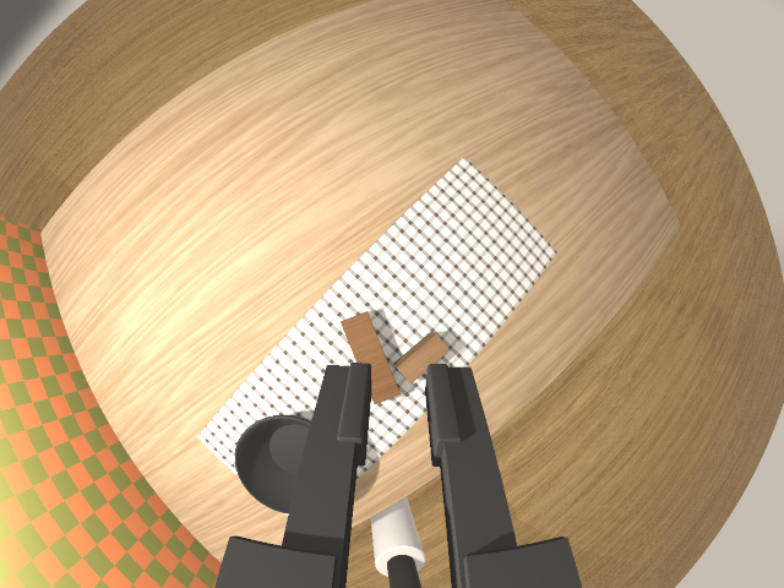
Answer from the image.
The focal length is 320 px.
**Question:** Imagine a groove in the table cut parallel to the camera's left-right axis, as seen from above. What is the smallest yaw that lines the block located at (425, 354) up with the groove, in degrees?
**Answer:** 40

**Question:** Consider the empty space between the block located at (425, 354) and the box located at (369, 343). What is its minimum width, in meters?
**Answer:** 0.008

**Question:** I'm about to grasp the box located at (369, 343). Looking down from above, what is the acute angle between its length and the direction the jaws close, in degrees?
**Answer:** 67

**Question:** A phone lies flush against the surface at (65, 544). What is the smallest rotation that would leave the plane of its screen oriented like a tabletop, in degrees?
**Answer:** 90

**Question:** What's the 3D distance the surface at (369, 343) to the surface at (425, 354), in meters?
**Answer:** 0.078

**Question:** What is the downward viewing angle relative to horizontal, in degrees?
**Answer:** 83

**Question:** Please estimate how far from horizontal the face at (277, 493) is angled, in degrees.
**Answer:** 65

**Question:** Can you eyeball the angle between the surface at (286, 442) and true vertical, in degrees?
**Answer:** 90

